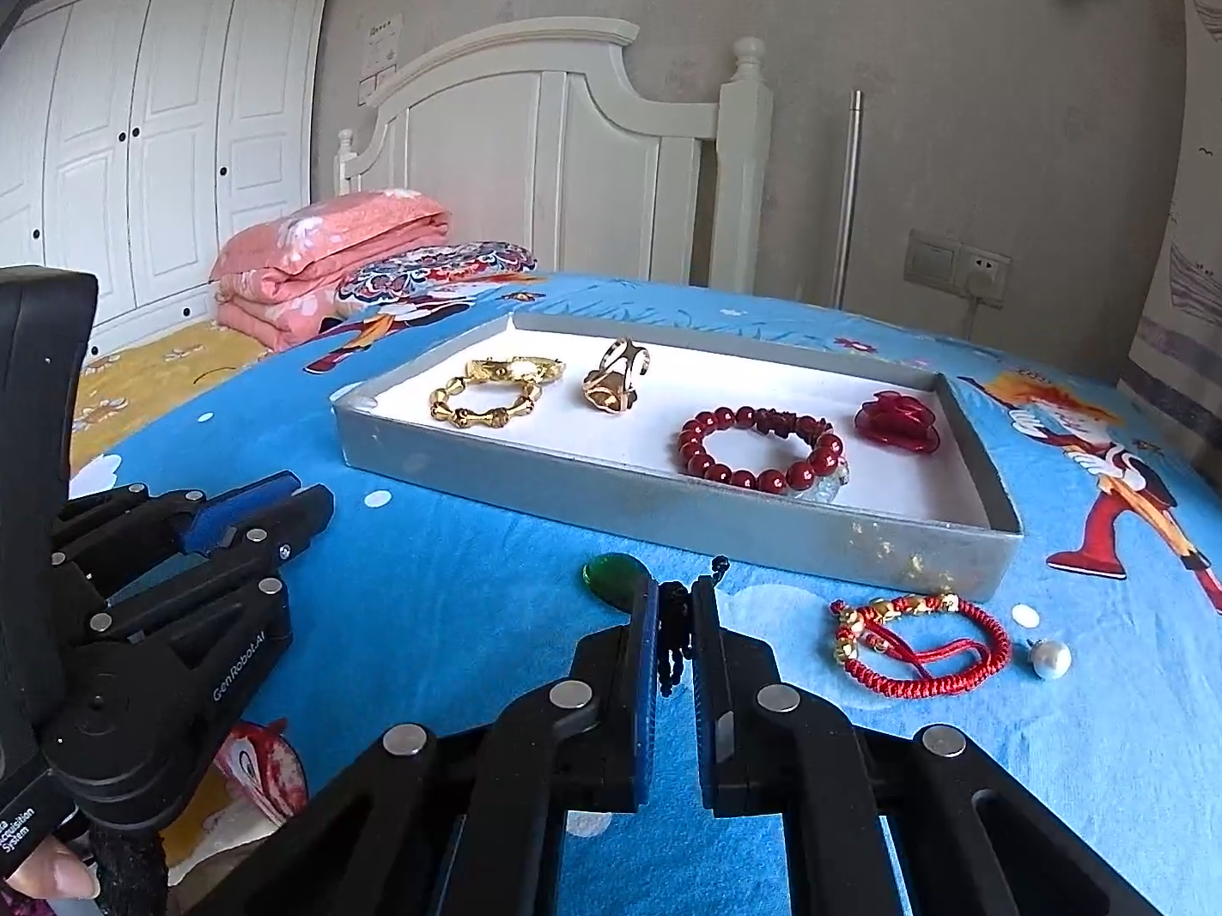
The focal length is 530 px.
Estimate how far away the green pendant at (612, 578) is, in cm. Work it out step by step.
True span ~ 1.7 cm
Endpoints: (601, 600), (626, 554)
Apparent span = sqrt((626 - 601)**2 + (600 - 554)**2) = 52 px
Distance from the camera = focal length * true span / apparent span = 530 * 1.7 / 52 = 17.3 cm
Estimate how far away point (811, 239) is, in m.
0.84
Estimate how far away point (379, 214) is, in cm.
101.4
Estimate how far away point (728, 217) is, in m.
0.84
